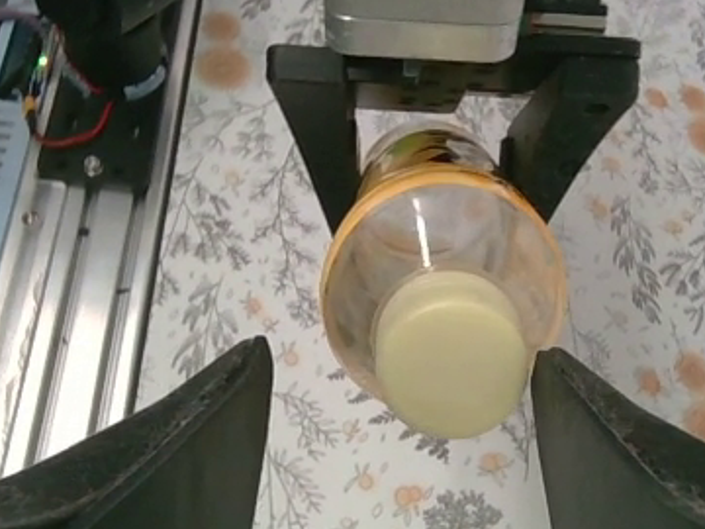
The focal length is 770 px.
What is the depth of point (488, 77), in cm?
24.1
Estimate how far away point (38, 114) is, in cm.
51.4
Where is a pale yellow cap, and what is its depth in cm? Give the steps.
Position in the image: (451, 357)
Edge pixels: (452, 271), (452, 437)
Size in pixels = 437 - 271 = 166 px
Physical size ≈ 3.2 cm
Distance = focal length × physical size / size in pixels = 770 × 3.2 / 166 = 14.8 cm
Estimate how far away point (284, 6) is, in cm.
61.7
